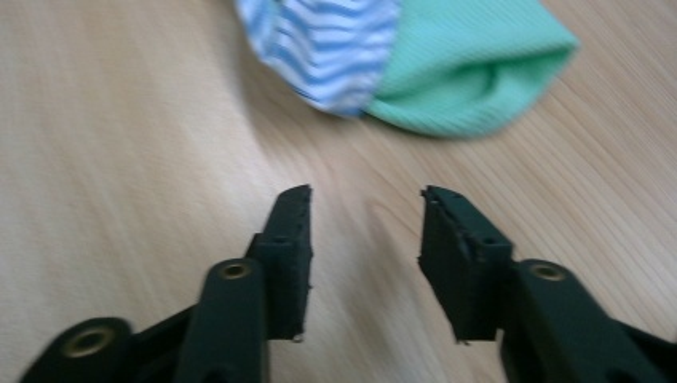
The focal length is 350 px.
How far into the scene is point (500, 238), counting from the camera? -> Approximately 71 millimetres.
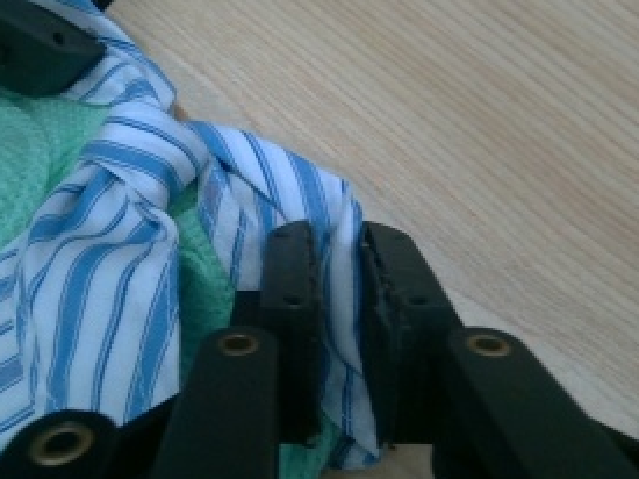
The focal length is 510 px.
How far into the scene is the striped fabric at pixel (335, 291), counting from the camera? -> Approximately 89 millimetres.
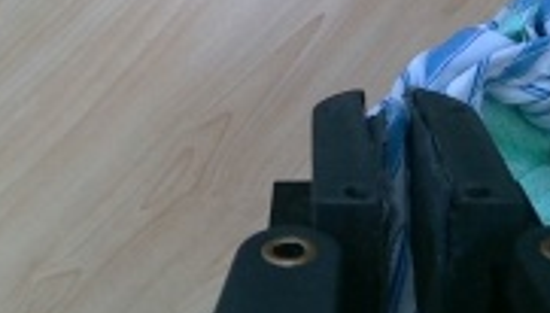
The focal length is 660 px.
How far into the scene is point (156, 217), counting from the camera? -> Approximately 307 millimetres.
